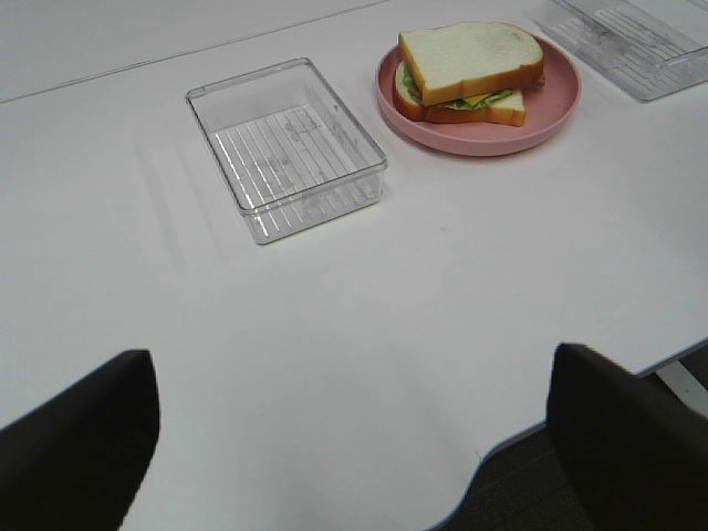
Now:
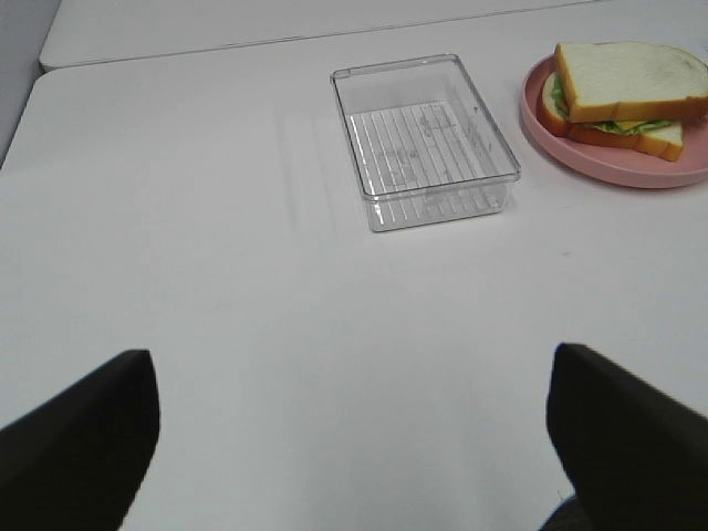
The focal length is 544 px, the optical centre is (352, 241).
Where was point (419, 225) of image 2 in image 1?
[304, 229]
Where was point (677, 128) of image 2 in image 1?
[518, 96]
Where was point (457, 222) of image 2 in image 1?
[340, 219]
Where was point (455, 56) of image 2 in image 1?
[306, 60]
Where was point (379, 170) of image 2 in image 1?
[255, 183]
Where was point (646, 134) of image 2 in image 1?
[492, 105]
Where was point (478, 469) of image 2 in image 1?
[402, 451]
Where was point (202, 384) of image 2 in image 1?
hidden
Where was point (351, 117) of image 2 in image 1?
[216, 135]
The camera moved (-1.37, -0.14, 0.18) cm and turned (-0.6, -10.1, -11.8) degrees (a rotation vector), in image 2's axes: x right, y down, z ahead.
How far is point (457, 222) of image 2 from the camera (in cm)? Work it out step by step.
Same point in image 1: (340, 219)
Lens distortion: small
With the camera's turn undone = (340, 219) rotated by (0.6, 10.1, 11.8) degrees = (441, 221)
Disparity in x = 441 - 457 = -16 px
Pixels from centre = 441 - 352 = 89 px
Depth = (focal length × move right - pixels from centre × move ahead) / disparity = (544 × (-1.37) - 89 × 0.18) / (-16) = (-745.28 - 16.02) / (-16) = -761.3 / (-16) = 47.6 cm
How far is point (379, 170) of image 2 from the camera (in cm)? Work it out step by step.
Same point in image 1: (255, 183)
Lens distortion: small
With the camera's turn undone = (255, 183) rotated by (0.6, 10.1, 11.8) degrees = (365, 169)
Disparity in x = 365 - 379 = -14 px
Pixels from centre = 365 - 352 = 13 px
Depth = (focal length × move right - pixels from centre × move ahead) / disparity = (544 × (-1.37) - 13 × 0.18) / (-14) = (-745.28 - 2.34) / (-14) = -747.62 / (-14) = 53.4 cm
